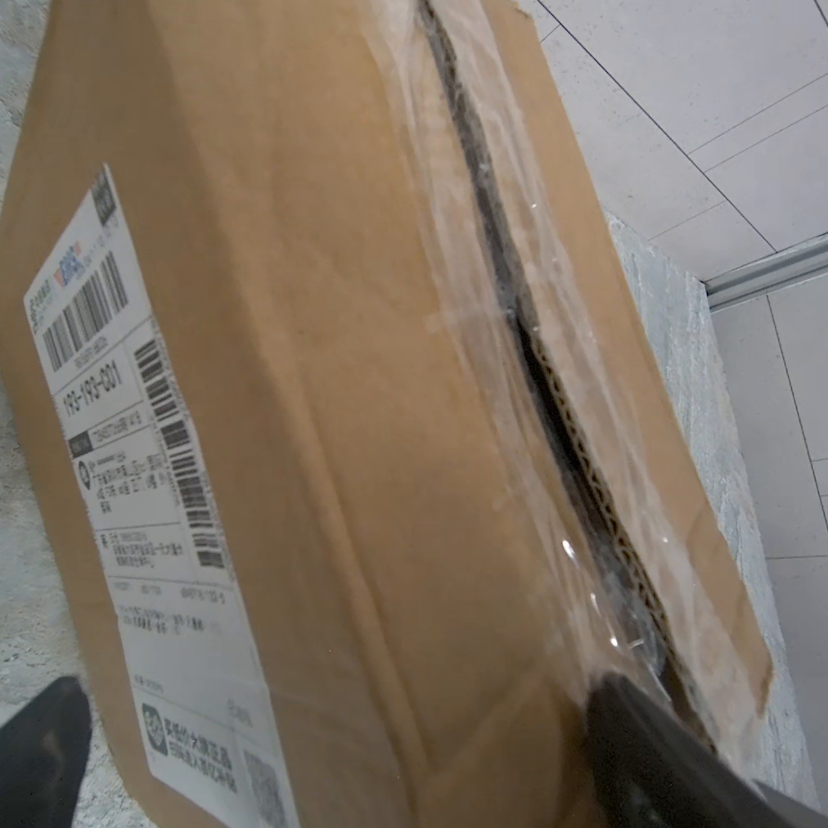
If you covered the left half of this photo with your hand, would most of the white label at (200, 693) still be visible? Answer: no
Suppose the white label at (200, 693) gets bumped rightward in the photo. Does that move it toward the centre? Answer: yes
